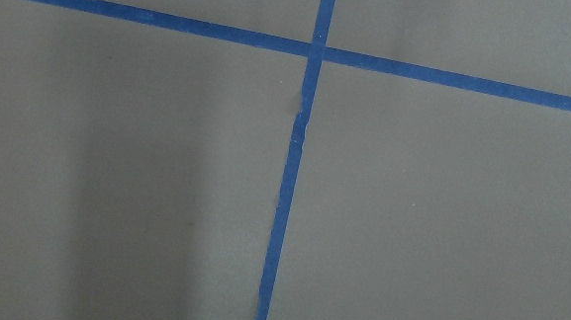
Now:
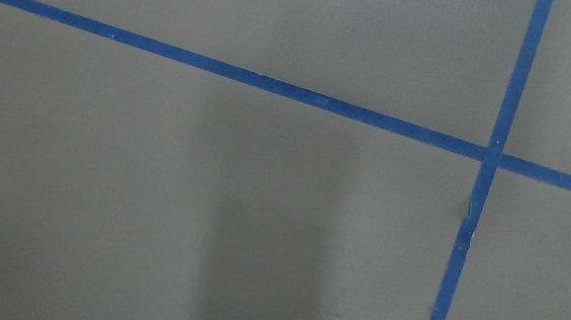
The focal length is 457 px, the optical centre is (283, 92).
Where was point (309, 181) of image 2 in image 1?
[144, 99]
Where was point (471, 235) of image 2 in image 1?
[305, 127]
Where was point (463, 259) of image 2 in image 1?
[300, 151]
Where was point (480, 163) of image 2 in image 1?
[306, 59]
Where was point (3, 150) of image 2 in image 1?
out of view
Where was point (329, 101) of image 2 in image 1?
[152, 15]
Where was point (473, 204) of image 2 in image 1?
[304, 99]
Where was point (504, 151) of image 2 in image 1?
[326, 44]
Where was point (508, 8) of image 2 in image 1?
out of view
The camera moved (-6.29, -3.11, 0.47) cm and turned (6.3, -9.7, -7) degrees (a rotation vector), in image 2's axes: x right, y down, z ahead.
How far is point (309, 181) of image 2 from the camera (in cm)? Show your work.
Match in image 1: (144, 99)
Lens distortion: small
Corrected for the turn = (144, 99) rotated by (-6.3, 9.7, 7) degrees = (222, 136)
Disparity in x = 222 − 309 = -87 px
Pixels from centre = 222 − 283 = -61 px
Depth = (focal length × move right − pixels from centre × move ahead) / disparity = (457 × (-6.29) − (-61) × 0.47) / (-87) = (-2874.53 − (-28.67)) / (-87) = -2845.86 / (-87) = 32.7 cm
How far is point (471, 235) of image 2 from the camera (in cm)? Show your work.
Match in image 1: (305, 127)
Lens distortion: small
Corrected for the turn = (305, 127) rotated by (-6.3, 9.7, 7) degrees = (377, 187)
Disparity in x = 377 − 471 = -94 px
Pixels from centre = 377 − 283 = 94 px
Depth = (focal length × move right − pixels from centre × move ahead) / disparity = (457 × (-6.29) − 94 × 0.47) / (-94) = (-2874.53 − 44.18) / (-94) = -2918.71 / (-94) = 31.1 cm
